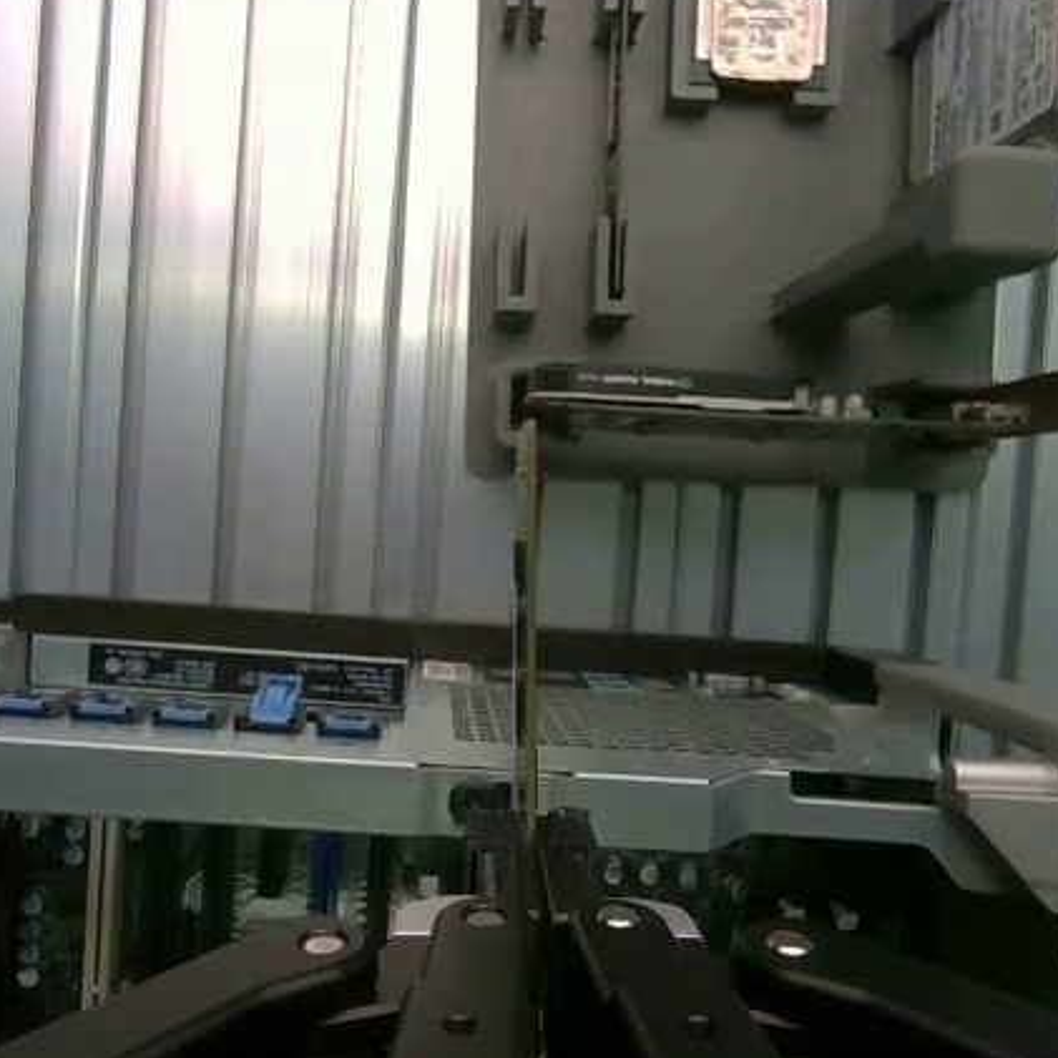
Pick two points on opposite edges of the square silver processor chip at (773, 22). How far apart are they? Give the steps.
Actual size ≈ 4.5 cm
Endpoints: (707, 22), (825, 22)
Size in the image = 825 − 707 = 118 px
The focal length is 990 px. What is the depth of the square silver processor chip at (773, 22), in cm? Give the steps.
Depth = focal length × actual size / size in the image = 990 × 4.5 / 118 = 37.8 cm
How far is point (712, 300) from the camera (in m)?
0.381
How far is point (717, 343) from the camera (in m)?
0.381
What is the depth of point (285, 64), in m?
0.383
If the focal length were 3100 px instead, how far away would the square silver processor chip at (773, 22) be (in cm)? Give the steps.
Depth = focal length × actual size / size in the image = 3100 × 4.5 / 118 = 118.2 cm
